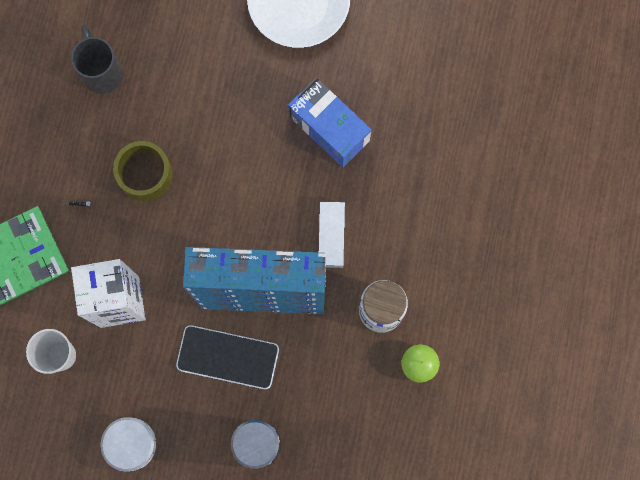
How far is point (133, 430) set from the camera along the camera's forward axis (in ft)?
6.396

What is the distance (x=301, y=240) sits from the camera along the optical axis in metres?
2.036

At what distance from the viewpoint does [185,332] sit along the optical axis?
2002 mm

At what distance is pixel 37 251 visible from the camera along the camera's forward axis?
2025mm

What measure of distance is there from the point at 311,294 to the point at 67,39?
682mm

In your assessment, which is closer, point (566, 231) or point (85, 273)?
point (85, 273)

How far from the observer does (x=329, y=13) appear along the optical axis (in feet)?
6.871

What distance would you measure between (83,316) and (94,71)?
46.7 centimetres

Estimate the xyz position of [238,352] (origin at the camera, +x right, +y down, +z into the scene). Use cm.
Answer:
(-13.3, 18.3, 199.6)

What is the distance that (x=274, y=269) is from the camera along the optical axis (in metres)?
1.742

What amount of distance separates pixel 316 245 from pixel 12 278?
0.504 m

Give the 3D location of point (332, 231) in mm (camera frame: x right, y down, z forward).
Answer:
(21, -14, 2011)

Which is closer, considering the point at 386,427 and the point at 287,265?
the point at 287,265

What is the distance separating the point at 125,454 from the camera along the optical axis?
1.943 meters

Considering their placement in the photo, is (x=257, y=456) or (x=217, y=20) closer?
(x=257, y=456)

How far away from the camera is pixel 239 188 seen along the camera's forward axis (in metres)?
2.051

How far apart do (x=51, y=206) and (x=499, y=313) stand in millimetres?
765
